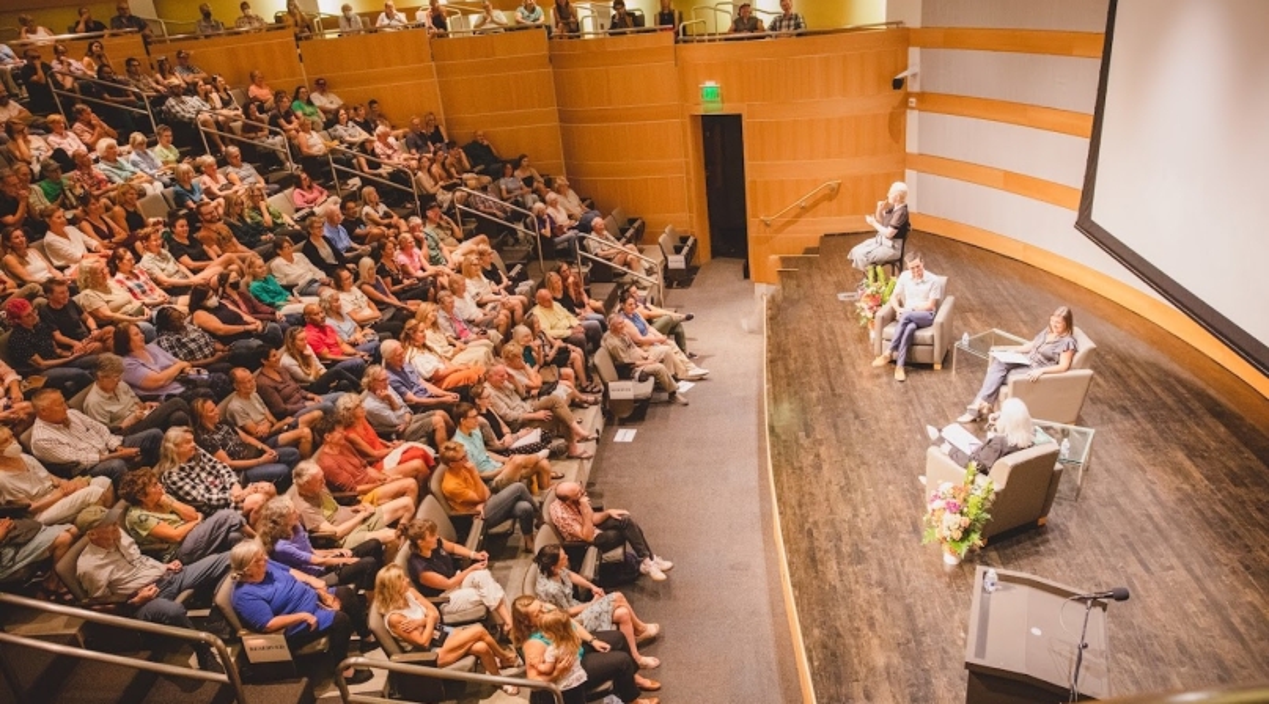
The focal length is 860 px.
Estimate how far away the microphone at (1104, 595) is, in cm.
274.9
